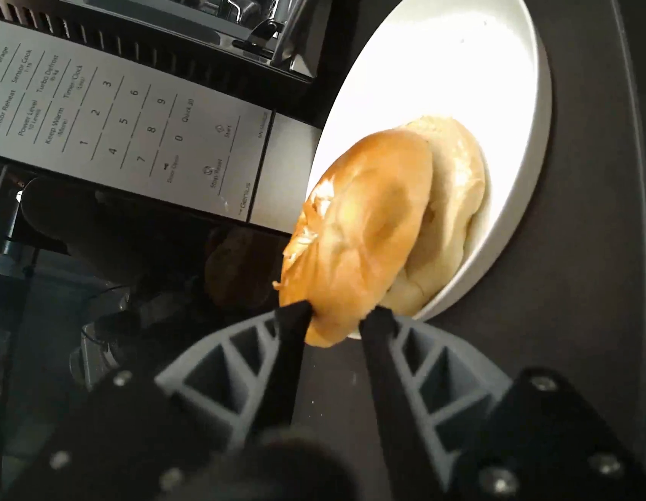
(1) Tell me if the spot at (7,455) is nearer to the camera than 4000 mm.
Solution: yes
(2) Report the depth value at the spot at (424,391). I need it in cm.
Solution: ~8.2 cm
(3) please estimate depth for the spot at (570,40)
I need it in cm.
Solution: ~11.0 cm
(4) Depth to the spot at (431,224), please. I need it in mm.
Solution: ~134 mm
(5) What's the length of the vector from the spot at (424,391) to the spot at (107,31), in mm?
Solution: ~320 mm
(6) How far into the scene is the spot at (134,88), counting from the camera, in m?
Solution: ~0.219 m
